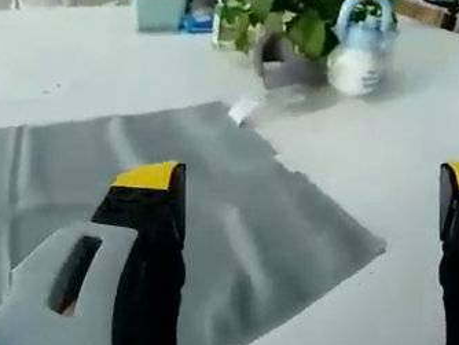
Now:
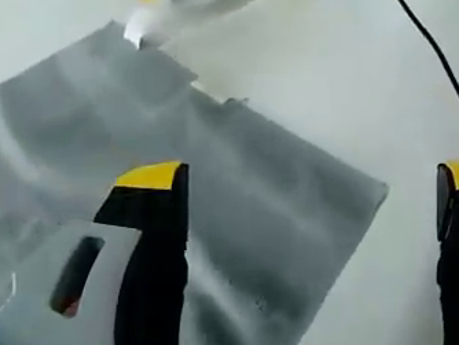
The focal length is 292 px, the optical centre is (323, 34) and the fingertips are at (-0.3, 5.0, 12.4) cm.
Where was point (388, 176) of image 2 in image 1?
[387, 239]
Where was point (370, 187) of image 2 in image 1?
[372, 243]
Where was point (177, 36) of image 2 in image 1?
[270, 124]
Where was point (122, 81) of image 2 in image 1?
[225, 143]
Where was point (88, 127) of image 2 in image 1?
[195, 164]
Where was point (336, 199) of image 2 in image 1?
[345, 245]
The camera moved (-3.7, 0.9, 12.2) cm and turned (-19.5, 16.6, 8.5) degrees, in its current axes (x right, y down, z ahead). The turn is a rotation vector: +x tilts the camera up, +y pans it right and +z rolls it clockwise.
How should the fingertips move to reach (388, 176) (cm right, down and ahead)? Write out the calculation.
In image 1: (387, 239)
Lens distortion: too large to triangulate
Depth ≈ 19.3 cm
Right of the camera ≈ 4.8 cm
Down from the camera ≈ 10.4 cm
From the fingertips = (right, down, depth) − fingertips = (4.8, 10.4, 19.3) − (-0.3, 5.0, 12.4) = (5.1, 5.4, 6.9) cm
Between the fingers? no
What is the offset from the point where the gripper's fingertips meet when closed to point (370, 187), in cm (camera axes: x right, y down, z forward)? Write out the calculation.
In image 1: (372, 243)
Lens distortion: too large to triangulate
Depth ≈ 18.3 cm
Right of the camera ≈ 3.3 cm
Down from the camera ≈ 10.7 cm
From the fingertips = (right, down, depth) − fingertips = (3.3, 10.7, 18.3) − (-0.3, 5.0, 12.4) = (3.6, 5.7, 5.9) cm
Between the fingers? no
